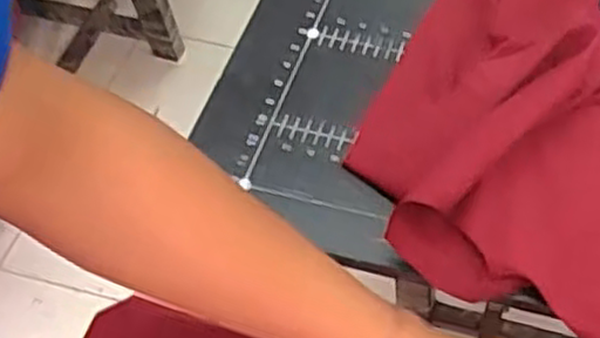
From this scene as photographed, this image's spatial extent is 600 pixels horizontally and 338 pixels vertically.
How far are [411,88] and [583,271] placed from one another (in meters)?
0.202

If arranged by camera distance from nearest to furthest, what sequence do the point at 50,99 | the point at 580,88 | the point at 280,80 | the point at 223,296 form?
the point at 50,99
the point at 223,296
the point at 580,88
the point at 280,80

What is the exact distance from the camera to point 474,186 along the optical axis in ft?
1.846

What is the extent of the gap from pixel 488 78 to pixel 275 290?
268 millimetres

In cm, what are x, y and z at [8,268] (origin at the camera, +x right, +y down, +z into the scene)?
(-55.5, 18.9, 167.4)

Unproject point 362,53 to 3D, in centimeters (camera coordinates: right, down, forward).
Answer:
(5.5, -10.1, 69.9)

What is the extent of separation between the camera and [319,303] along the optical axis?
44.5cm

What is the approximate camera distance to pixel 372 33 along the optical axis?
2.331 feet

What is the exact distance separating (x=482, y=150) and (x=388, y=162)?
74mm

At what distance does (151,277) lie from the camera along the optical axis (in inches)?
16.73

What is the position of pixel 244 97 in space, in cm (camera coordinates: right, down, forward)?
(-4.5, -6.0, 68.1)

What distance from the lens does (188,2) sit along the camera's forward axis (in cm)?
210.3

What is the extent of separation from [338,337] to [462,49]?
29.6 centimetres

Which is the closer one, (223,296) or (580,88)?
(223,296)

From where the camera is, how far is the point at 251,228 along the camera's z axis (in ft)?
1.437

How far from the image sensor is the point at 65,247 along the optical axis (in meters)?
0.420

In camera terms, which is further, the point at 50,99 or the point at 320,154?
the point at 320,154

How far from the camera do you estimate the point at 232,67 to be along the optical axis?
0.683m

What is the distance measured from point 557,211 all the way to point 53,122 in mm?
345

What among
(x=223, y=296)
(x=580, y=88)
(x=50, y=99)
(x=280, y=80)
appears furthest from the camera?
(x=280, y=80)

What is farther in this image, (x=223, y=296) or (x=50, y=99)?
(x=223, y=296)

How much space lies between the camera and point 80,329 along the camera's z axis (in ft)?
5.230

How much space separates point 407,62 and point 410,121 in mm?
81
